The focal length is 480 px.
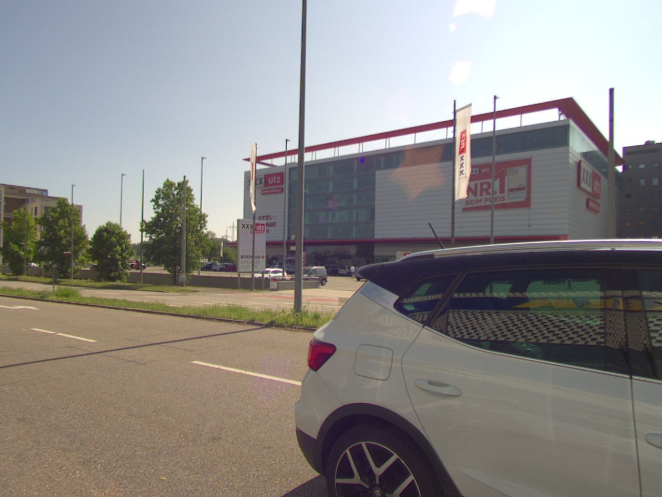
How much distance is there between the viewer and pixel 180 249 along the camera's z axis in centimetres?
4358

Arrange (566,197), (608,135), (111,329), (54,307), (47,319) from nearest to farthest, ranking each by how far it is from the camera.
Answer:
(111,329), (47,319), (54,307), (608,135), (566,197)

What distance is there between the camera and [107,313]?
13929 millimetres

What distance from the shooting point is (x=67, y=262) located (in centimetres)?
5989

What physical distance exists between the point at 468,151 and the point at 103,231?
4136 cm

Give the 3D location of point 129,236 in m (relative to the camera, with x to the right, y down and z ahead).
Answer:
(-23.49, -1.33, 54.16)

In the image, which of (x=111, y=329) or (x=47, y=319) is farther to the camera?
(x=47, y=319)

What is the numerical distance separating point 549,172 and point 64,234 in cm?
7351

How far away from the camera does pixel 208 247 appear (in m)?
46.3

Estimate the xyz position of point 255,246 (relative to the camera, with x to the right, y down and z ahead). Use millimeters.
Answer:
(-6406, -153, 40088)

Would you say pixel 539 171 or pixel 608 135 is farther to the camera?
pixel 539 171

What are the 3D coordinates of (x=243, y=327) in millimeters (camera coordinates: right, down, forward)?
(-2033, 1756, 10912)

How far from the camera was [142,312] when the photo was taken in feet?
45.7

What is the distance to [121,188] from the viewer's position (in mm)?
63307

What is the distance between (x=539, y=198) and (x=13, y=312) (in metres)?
81.0

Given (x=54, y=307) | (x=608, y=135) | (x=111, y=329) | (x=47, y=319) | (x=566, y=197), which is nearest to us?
(x=111, y=329)

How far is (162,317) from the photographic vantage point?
1292cm

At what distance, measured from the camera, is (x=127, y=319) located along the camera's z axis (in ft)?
40.8

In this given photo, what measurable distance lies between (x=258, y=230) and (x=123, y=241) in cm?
2234

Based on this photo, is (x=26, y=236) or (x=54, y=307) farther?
(x=26, y=236)

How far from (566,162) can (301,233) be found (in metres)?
79.0

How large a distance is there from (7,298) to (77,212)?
45767 millimetres

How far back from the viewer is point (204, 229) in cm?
4530
